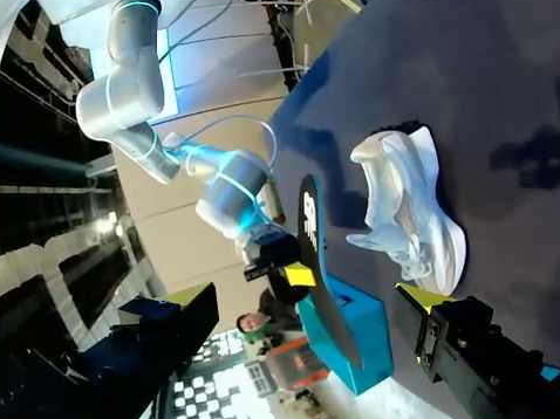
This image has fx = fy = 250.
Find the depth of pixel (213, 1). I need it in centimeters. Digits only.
190.5

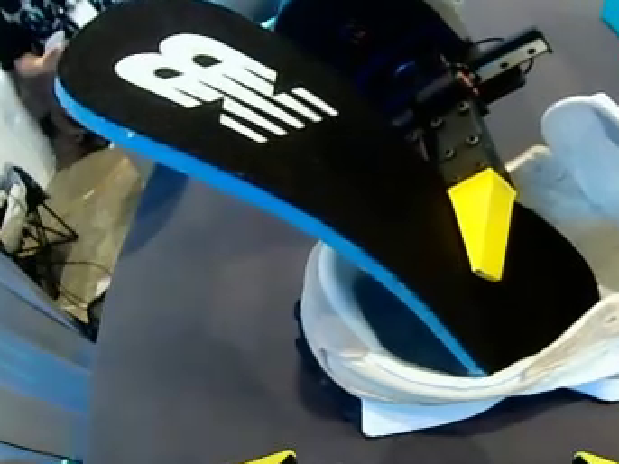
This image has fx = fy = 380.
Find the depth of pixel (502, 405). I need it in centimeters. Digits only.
18.1

